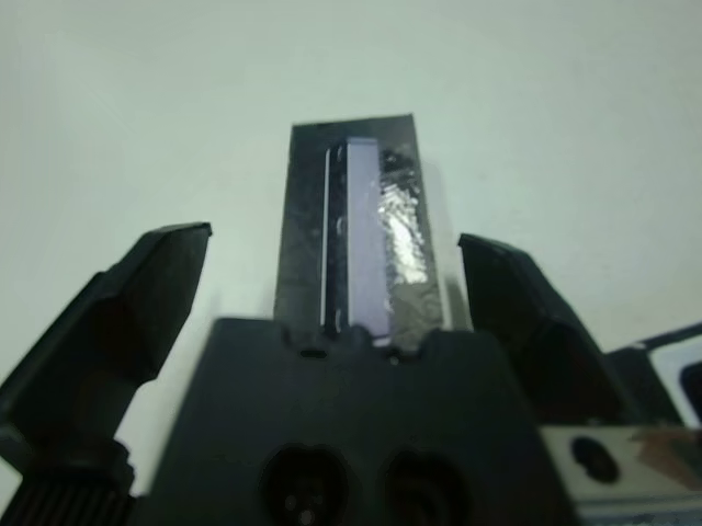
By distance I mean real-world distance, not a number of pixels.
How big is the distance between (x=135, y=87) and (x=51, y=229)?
118 millimetres

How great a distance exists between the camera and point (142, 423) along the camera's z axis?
123mm

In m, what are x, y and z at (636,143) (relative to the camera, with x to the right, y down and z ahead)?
(0.144, -0.058, 0.149)

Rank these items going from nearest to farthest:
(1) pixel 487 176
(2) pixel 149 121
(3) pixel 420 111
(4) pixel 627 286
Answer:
1. (4) pixel 627 286
2. (1) pixel 487 176
3. (3) pixel 420 111
4. (2) pixel 149 121

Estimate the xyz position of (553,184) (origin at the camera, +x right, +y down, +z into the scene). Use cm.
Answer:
(10.0, -3.6, 14.5)

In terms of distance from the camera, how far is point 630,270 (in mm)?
124

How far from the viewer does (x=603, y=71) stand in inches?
6.76

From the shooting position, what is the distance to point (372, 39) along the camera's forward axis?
0.21 meters

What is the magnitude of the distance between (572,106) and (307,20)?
18.4cm

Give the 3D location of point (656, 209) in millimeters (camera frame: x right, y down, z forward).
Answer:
(137, -23, 133)

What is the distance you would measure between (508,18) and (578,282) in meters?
0.18

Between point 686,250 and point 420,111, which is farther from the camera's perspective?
point 420,111

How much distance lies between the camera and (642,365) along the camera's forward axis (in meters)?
0.09

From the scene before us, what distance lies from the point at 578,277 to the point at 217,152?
184 millimetres

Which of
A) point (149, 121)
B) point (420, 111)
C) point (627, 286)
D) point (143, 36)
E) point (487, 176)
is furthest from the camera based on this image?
point (143, 36)

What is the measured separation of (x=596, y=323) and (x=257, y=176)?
161 mm

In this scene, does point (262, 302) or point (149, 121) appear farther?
point (149, 121)

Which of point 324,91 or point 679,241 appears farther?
point 324,91

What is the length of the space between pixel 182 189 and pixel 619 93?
9.24 inches

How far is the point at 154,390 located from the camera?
0.418 feet

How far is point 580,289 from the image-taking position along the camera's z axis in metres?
0.12

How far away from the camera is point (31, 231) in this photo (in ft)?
0.57

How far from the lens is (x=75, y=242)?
167 mm
